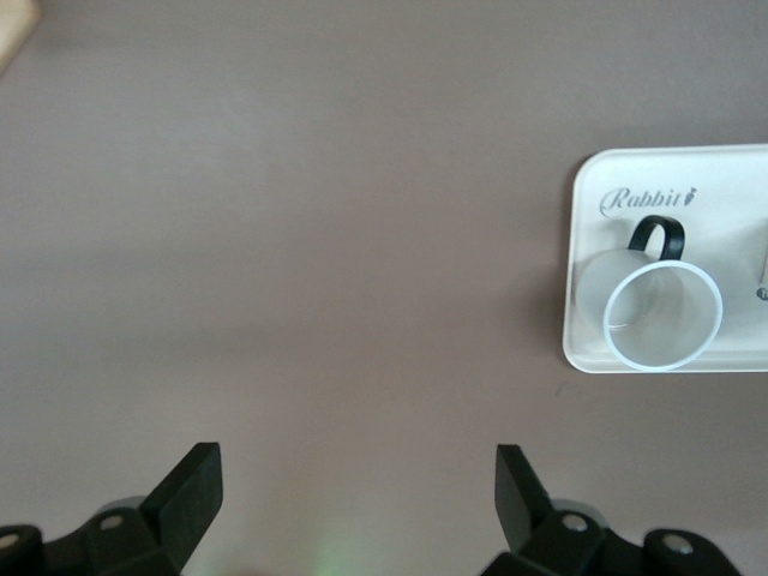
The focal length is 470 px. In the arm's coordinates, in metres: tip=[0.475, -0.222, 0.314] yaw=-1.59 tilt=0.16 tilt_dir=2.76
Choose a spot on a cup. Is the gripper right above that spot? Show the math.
Cup: pixel (657, 309)
Spot straight below the gripper: (395, 279)
Offset right in the image: about 0.259 m
Offset up in the image: about -0.030 m
Image right, in the arm's axes = (cos(yaw), sin(yaw)) = (cos(-1.59), sin(-1.59)) = (-0.019, -1.000)
Image up, in the arm's axes = (-sin(yaw), cos(yaw)) = (1.000, -0.019)
Move = offset right * image right + offset up * image up = 0.259 * (-0.019, -1.000) + (-0.030) * (1.000, -0.019) = (-0.035, -0.258) m
Target = tip + move = (0.475, -0.222) + (-0.035, -0.258) = (0.440, -0.480) m
Length of the move = sqrt((-0.035)^2 + (-0.258)^2) = 0.260 m
Lined up (within 0.02 m)? 0.260 >= 0.02, so no
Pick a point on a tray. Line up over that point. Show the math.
Tray: pixel (711, 186)
Spot straight below the gripper: (395, 279)
Offset right in the image: about 0.298 m
Offset up in the image: about 0.087 m
Image right, in the arm's axes = (cos(yaw), sin(yaw)) = (cos(-1.59), sin(-1.59)) = (-0.019, -1.000)
Image up, in the arm's axes = (-sin(yaw), cos(yaw)) = (1.000, -0.019)
Move = offset right * image right + offset up * image up = 0.298 * (-0.019, -1.000) + 0.087 * (1.000, -0.019) = (0.081, -0.300) m
Target = tip + move = (0.475, -0.222) + (0.081, -0.300) = (0.556, -0.522) m
Length of the move = sqrt(0.081^2 + (-0.300)^2) = 0.311 m
Lined up to begin with (within 0.02 m)? 0.311 >= 0.02, so no
